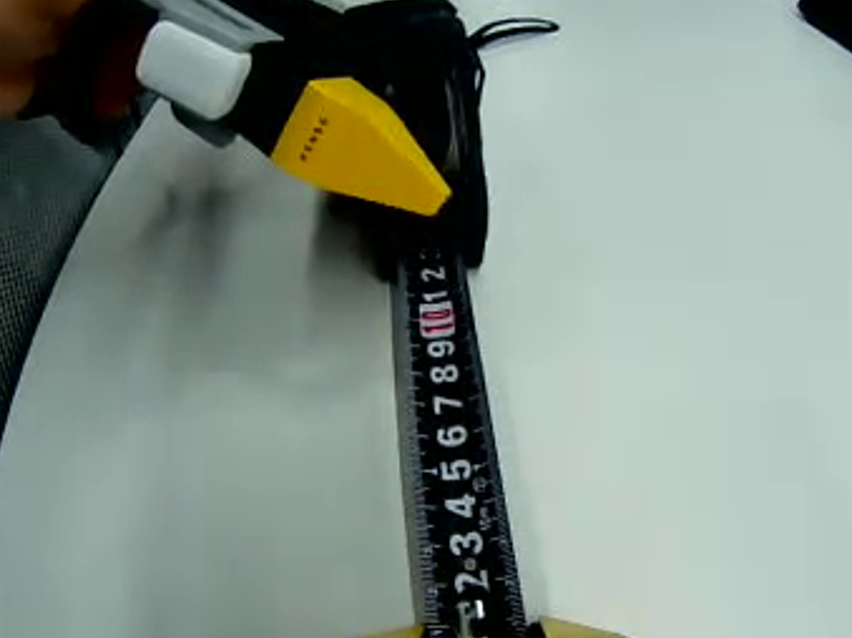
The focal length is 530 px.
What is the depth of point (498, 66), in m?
0.277
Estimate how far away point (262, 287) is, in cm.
19.4
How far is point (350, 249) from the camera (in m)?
0.200
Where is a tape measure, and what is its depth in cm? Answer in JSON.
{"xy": [463, 563], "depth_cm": 11.9}
